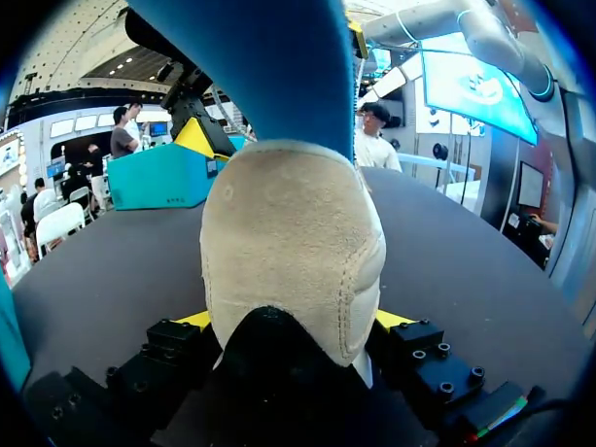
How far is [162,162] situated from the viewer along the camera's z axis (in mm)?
346

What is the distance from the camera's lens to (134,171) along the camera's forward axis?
35.6 centimetres

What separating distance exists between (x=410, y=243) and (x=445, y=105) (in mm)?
1317

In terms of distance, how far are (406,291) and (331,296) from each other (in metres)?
0.148

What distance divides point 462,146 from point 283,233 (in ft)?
13.435

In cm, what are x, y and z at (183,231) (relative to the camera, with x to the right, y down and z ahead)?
(-17.6, 1.1, 28.1)

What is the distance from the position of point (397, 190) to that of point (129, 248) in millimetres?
602

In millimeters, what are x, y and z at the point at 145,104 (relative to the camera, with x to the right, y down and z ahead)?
(-5124, -4117, 4629)

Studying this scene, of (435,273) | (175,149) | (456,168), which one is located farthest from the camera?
(456,168)

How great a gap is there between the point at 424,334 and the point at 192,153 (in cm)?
44.2

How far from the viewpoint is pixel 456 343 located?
0.100 meters

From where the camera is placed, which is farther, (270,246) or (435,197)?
(435,197)

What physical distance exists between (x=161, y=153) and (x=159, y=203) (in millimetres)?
115

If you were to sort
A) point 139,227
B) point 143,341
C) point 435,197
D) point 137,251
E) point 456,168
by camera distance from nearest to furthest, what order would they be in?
point 143,341
point 137,251
point 139,227
point 435,197
point 456,168

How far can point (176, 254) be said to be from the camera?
0.729ft

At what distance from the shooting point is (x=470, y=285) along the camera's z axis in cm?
15.6

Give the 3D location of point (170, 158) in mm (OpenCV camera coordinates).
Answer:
(-255, -133, 343)

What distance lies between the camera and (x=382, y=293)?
163 mm

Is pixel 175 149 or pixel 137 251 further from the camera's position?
pixel 175 149

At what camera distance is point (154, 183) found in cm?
36.7

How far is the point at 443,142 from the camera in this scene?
3106 mm

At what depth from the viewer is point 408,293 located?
0.160m

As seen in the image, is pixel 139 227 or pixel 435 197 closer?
pixel 139 227
